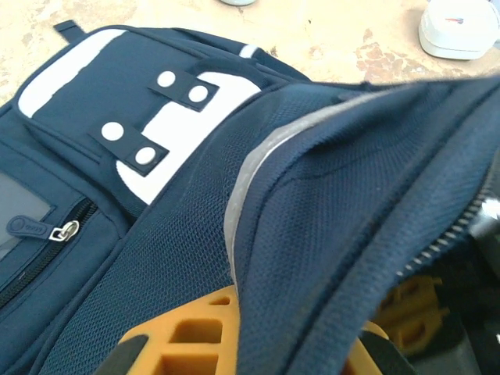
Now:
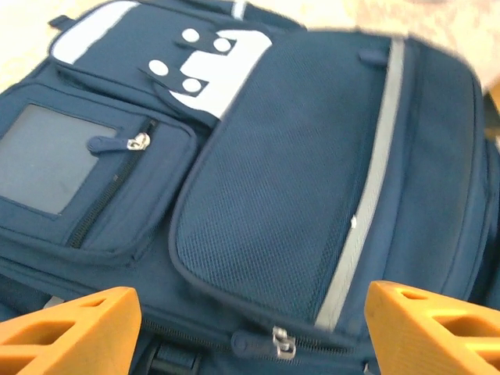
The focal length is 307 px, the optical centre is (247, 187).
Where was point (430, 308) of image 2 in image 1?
on the gripper
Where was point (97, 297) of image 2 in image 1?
on the gripper
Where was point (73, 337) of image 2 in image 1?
on the gripper
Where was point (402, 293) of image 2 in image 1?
on the gripper
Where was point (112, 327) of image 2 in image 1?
on the gripper
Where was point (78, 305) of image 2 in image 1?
on the gripper
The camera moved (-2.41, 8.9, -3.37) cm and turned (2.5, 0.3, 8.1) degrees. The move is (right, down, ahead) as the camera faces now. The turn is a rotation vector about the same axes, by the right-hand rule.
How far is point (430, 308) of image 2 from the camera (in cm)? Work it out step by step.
Match in image 1: it moves with the camera, so can't triangulate
Depth by eye ≈ 7.1 cm
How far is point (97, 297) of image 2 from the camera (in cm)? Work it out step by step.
Match in image 1: it moves with the camera, so can't triangulate
Depth by eye ≈ 8.3 cm
